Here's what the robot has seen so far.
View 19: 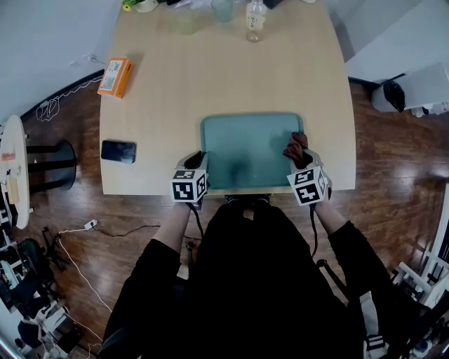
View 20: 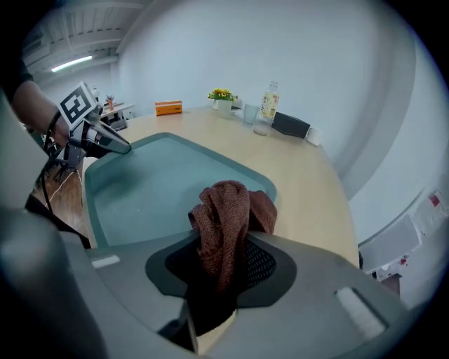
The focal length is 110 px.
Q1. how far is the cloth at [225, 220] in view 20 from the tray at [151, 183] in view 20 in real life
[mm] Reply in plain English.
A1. The real-world distance between the tray at [151, 183] in view 20 and the cloth at [225, 220] in view 20 is approximately 150 mm.

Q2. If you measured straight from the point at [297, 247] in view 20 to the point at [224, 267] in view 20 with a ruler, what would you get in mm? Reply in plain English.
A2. Taking depth into account, the point at [297, 247] in view 20 and the point at [224, 267] in view 20 are 58 mm apart.

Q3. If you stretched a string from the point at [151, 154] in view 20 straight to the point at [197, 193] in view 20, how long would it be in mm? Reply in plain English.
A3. A string stretched from the point at [151, 154] in view 20 to the point at [197, 193] in view 20 would measure 163 mm.

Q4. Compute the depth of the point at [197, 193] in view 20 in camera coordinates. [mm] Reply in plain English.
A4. The point at [197, 193] in view 20 is at a depth of 161 mm.

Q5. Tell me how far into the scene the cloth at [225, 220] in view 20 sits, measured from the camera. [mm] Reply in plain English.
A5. The depth of the cloth at [225, 220] in view 20 is 84 mm.

